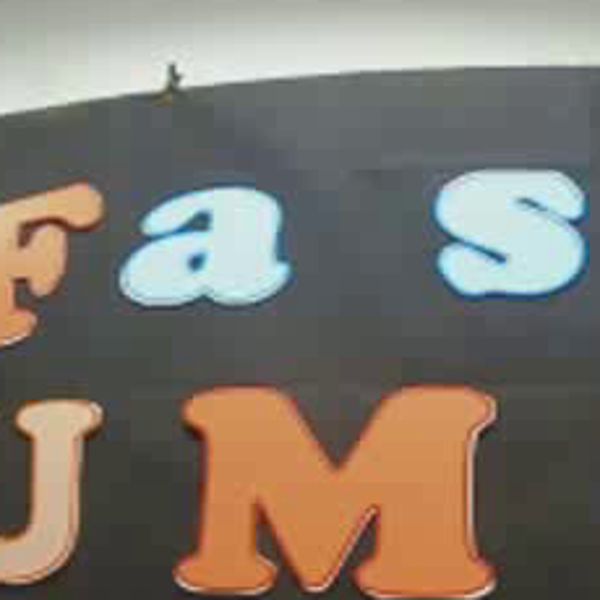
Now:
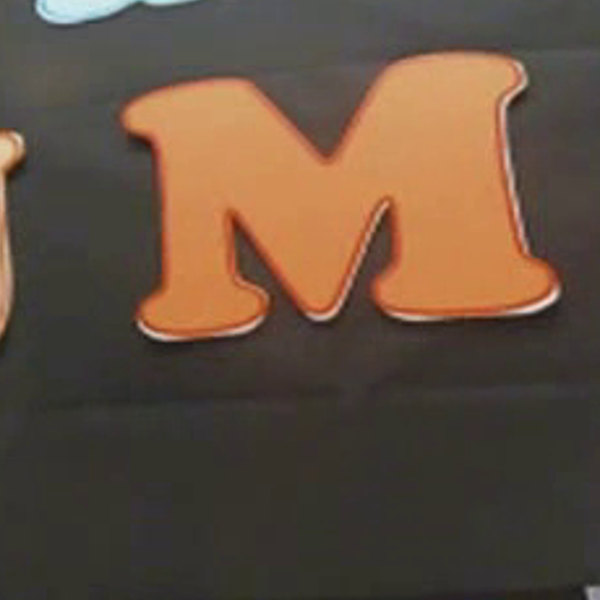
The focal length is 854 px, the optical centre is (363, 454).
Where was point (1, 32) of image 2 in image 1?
[89, 297]
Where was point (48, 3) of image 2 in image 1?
[130, 280]
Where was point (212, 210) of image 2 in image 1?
[243, 497]
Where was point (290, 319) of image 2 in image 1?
[291, 588]
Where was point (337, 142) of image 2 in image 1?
[345, 455]
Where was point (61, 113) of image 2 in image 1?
[129, 385]
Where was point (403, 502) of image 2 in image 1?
out of view
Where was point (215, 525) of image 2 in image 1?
out of view
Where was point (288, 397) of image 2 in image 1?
out of view
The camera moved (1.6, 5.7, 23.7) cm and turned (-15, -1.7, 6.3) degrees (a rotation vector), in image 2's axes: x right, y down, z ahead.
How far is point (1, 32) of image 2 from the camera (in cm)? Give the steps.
Same point in image 1: (89, 297)
Lens distortion: too large to triangulate
Depth ≈ 75.7 cm
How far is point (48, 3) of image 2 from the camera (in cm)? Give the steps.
Same point in image 1: (130, 280)
Lens distortion: too large to triangulate
Depth ≈ 74.8 cm
